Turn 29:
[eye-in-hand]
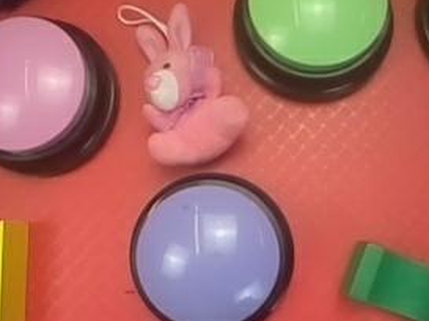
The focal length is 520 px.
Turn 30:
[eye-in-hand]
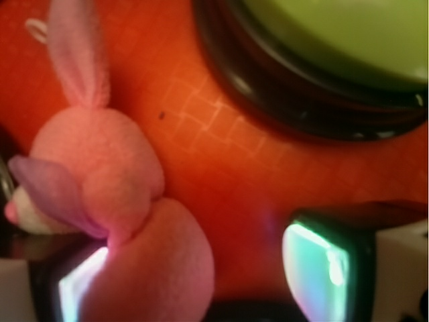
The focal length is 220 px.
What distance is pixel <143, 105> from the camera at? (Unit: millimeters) Around 76 mm
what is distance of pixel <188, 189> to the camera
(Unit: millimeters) Around 75 mm
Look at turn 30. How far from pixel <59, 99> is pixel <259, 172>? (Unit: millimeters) Around 75 mm
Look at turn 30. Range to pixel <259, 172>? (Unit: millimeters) Around 74 mm
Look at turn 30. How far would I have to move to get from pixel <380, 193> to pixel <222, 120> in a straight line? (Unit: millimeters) Around 61 mm
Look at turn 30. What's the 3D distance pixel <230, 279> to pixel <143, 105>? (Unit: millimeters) Around 66 mm
